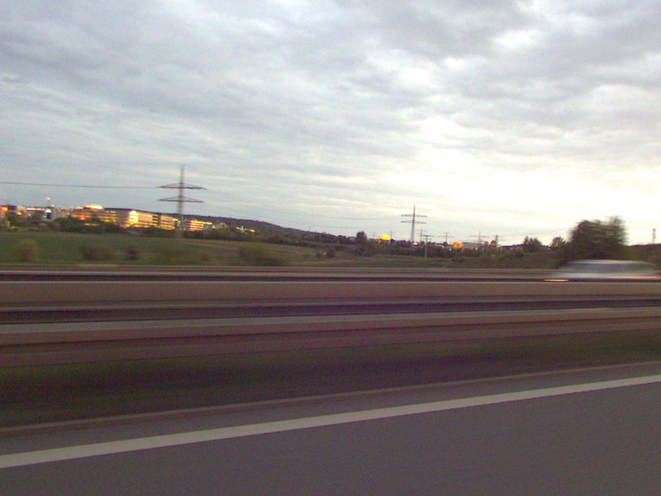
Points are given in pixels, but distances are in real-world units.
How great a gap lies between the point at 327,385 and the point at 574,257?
6699cm

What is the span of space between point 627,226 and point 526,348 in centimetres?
6942

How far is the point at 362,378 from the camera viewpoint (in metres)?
7.23

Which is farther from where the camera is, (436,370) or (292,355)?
(436,370)

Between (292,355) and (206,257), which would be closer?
(292,355)

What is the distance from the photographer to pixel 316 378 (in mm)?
6984

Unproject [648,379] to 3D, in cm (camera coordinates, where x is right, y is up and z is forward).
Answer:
(433, -172, 781)

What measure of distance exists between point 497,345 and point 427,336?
5.47 ft

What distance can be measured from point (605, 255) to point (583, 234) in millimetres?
4107

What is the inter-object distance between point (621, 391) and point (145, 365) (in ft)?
18.2

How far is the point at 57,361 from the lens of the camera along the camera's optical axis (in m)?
5.66

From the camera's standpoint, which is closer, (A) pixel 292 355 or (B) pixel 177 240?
(A) pixel 292 355

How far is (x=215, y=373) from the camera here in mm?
6905

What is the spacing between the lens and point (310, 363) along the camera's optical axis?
743cm

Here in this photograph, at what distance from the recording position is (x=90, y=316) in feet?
28.6

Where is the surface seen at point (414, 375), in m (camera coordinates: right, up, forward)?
(1.07, -1.53, 7.43)

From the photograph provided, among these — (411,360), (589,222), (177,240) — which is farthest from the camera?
(589,222)

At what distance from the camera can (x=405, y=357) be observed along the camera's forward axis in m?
8.19

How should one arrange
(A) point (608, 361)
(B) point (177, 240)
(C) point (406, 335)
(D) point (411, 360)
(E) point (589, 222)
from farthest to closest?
(E) point (589, 222) → (B) point (177, 240) → (A) point (608, 361) → (D) point (411, 360) → (C) point (406, 335)

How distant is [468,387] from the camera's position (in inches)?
281

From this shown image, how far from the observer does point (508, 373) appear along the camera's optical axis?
25.4ft

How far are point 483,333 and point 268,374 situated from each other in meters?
2.98

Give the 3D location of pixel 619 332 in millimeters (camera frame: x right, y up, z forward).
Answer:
(4883, -1374, 9764)
